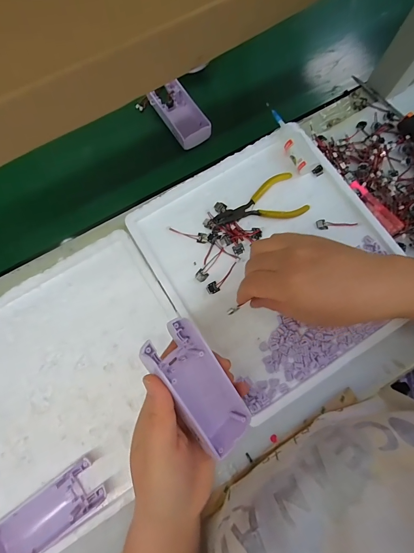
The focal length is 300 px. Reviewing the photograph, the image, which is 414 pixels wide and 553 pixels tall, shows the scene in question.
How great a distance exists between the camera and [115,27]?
0.18 meters

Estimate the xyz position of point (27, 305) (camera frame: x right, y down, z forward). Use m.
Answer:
(-0.201, 0.032, 0.334)

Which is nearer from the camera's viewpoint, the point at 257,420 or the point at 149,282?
the point at 257,420

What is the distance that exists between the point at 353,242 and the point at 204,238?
17.5 centimetres

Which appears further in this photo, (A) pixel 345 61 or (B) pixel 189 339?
(A) pixel 345 61

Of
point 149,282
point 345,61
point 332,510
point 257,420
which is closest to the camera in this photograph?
point 332,510

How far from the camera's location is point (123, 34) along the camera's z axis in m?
0.18

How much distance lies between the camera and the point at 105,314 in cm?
33.5

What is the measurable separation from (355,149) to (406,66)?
106mm

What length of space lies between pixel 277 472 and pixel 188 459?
9.3 centimetres

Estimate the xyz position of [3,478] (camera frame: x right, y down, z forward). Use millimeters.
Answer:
(-203, 201, 298)

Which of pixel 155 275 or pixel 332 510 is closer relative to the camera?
pixel 332 510

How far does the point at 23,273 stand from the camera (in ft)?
1.19

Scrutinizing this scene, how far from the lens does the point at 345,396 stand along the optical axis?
1.084 feet

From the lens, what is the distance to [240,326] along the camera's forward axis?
1.099 feet

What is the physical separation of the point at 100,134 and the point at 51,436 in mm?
378

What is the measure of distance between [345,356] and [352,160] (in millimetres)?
252

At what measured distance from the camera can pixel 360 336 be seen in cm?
32.7

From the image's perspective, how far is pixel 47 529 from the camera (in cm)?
28.5

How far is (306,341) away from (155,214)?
22.5cm

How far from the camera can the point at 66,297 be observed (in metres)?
0.34

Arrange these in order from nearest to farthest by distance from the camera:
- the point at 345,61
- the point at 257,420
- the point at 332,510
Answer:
the point at 332,510, the point at 257,420, the point at 345,61

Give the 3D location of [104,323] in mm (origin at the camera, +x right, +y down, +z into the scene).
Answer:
(-115, 52, 333)
